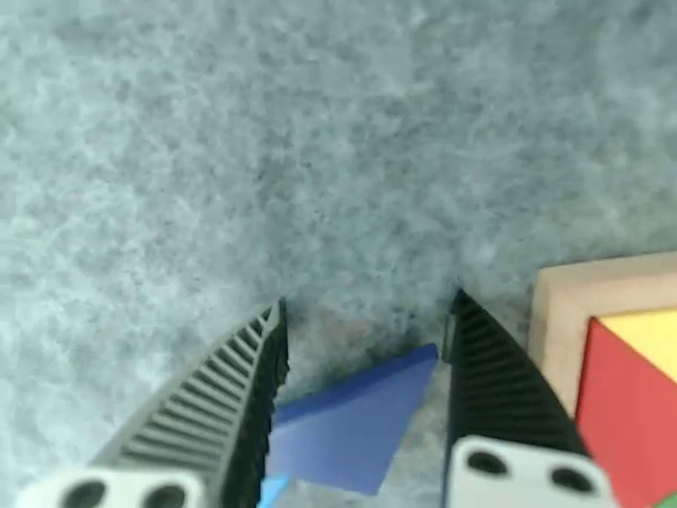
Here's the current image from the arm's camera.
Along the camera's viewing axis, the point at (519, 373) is 93 mm out.
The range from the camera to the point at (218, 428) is 83 mm.
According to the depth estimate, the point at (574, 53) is 92 mm from the camera.
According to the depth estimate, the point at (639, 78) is 95 mm from the camera.
